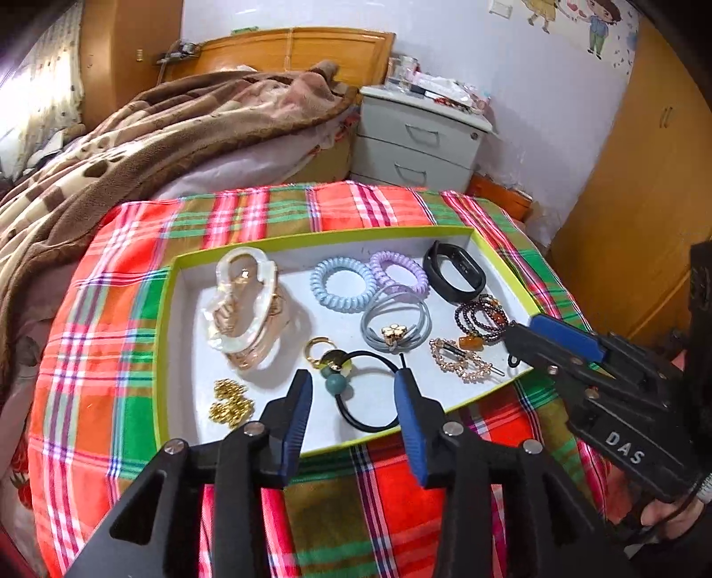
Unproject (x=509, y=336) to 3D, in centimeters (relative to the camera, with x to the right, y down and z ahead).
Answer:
(9.0, 1.8, 13.7)

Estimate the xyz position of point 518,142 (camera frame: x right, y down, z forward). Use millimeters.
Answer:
(747, -733, 900)

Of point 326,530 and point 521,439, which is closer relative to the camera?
point 326,530

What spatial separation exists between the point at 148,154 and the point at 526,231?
60.56 inches

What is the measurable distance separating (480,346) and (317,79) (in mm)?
841

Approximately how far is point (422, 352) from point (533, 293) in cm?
16.8

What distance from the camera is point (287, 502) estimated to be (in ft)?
0.390

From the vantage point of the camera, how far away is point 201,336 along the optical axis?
17.3 cm

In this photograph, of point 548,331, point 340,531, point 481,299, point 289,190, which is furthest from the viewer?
point 289,190

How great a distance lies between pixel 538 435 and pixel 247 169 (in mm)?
571

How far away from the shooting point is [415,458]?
7.6 centimetres

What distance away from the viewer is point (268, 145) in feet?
1.538

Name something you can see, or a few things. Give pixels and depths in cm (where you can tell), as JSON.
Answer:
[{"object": "blue coil hair tie", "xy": [341, 285]}, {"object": "plaid tablecloth", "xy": [111, 311]}, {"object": "lime-rimmed tray", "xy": [166, 311], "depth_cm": 15.1}]

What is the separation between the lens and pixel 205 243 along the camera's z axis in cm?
23.2

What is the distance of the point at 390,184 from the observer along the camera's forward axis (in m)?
0.842

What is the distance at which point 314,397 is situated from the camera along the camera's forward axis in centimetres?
16.0

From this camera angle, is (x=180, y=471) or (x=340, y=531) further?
(x=340, y=531)

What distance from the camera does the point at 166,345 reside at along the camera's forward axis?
0.141 metres
